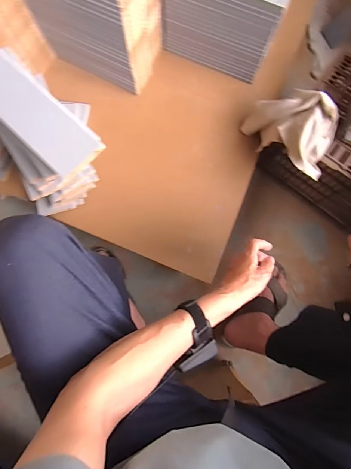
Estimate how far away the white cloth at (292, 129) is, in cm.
70.1
